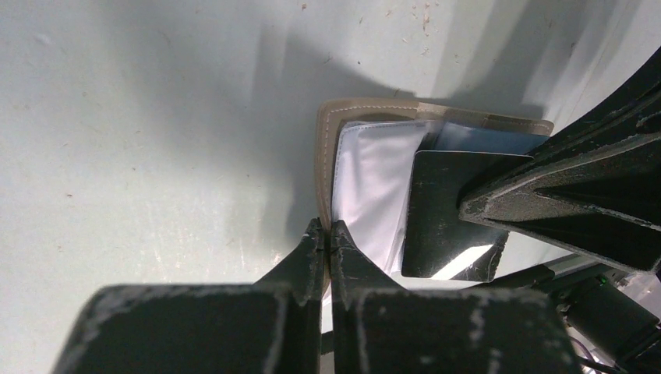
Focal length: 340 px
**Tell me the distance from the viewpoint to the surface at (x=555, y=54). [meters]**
about 0.172 m

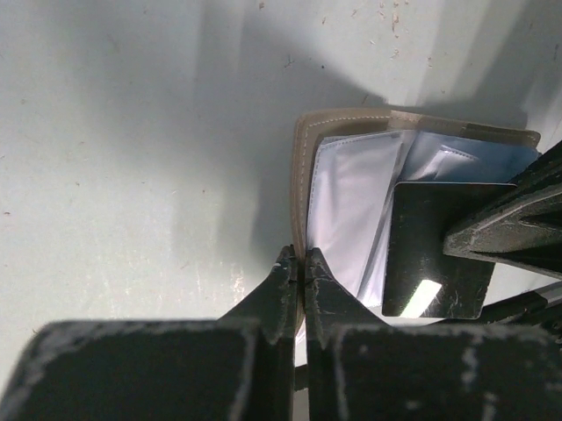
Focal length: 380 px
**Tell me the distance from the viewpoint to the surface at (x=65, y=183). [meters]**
about 0.122 m

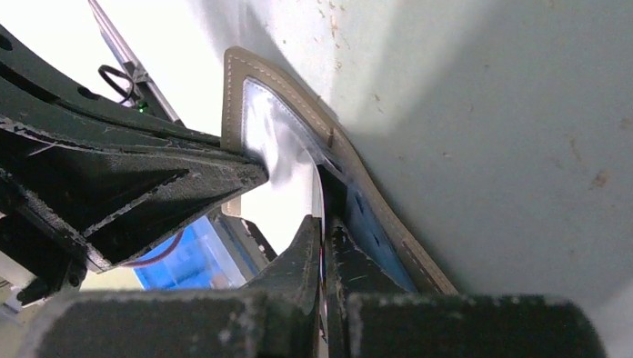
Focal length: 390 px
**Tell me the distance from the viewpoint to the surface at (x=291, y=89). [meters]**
about 0.139 m

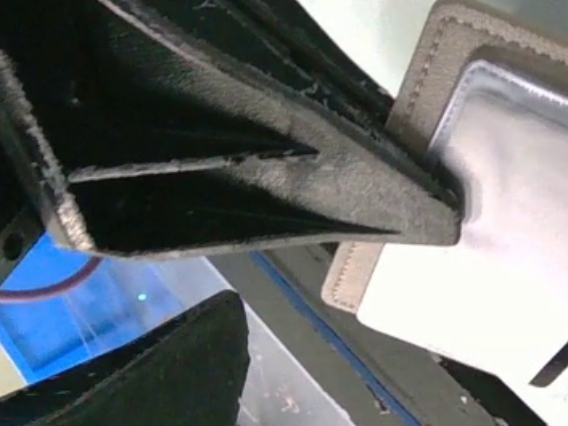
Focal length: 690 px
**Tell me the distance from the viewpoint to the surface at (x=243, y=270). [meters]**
about 0.390 m

